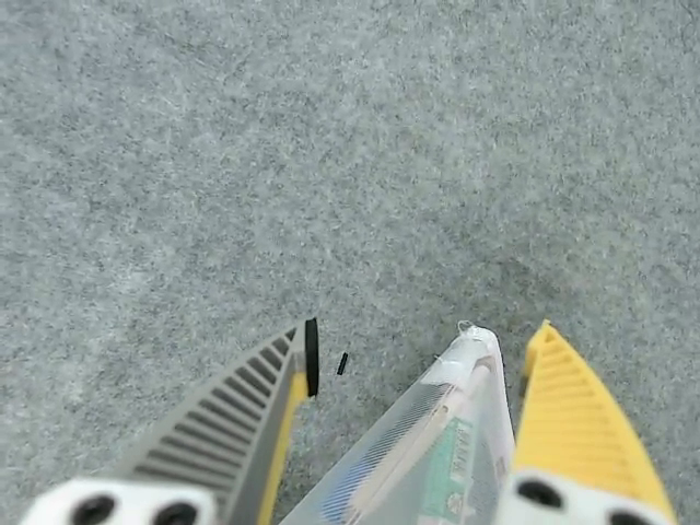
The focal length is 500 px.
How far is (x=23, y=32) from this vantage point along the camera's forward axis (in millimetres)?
238

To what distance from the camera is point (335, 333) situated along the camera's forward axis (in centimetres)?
27.5

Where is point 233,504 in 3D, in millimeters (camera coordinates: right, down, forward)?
(-15, 37, 74)

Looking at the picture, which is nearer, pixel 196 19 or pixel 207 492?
pixel 207 492

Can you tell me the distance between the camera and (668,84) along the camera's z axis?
1.074 ft

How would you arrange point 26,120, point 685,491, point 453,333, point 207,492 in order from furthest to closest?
point 685,491 > point 453,333 > point 26,120 > point 207,492

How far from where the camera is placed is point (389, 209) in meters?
0.282

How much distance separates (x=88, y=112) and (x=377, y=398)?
0.212 m

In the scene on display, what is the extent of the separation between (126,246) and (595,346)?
0.925 ft

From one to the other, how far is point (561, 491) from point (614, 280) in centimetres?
28.3

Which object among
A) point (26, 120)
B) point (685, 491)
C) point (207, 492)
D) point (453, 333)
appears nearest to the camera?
point (207, 492)

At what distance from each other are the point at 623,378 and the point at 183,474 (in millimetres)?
320

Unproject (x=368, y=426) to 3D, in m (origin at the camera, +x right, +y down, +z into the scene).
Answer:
(0.017, 0.095, 0.280)

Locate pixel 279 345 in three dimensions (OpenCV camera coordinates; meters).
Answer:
(-0.014, 0.021, 0.118)

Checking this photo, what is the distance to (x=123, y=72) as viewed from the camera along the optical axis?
0.249 metres

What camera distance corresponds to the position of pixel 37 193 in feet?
0.787

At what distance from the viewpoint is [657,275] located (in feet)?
1.065

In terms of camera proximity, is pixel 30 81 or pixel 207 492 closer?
pixel 207 492

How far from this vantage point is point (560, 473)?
0.081 metres

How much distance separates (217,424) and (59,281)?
19.0cm

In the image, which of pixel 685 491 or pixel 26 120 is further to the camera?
pixel 685 491

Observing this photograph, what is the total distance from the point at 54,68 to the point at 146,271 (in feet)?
0.352

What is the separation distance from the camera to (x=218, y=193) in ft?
0.854
